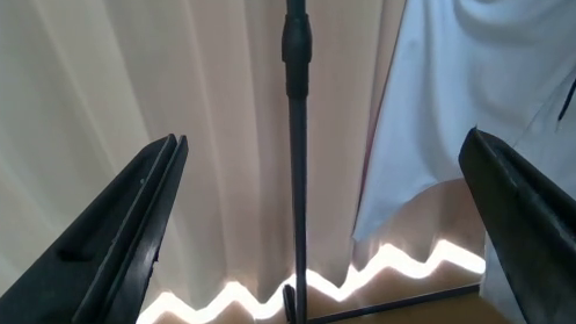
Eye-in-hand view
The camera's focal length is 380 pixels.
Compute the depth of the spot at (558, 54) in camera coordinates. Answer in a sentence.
In camera coordinates, the spot at (558, 54) has a depth of 27.4 in.

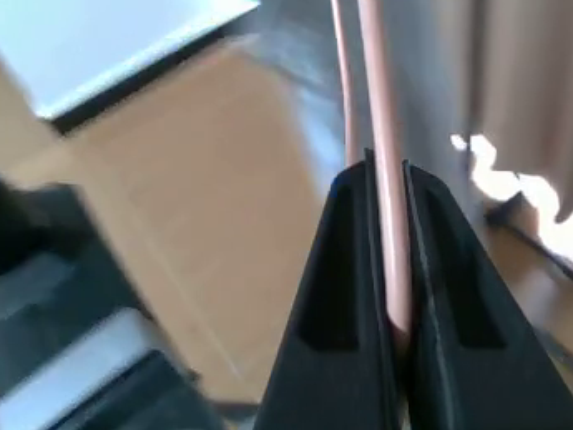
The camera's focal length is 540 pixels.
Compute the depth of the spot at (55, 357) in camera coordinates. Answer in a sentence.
In camera coordinates, the spot at (55, 357) has a depth of 18.5 in.

